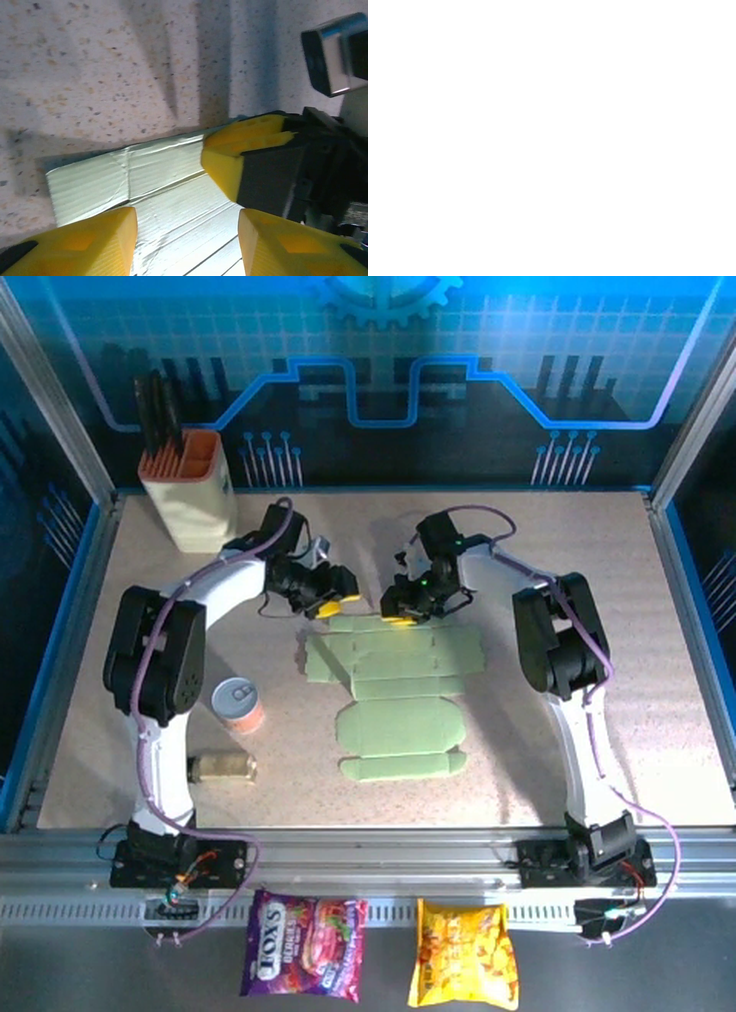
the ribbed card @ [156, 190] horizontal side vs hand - left
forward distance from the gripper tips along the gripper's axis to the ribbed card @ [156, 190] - 5.9 centimeters
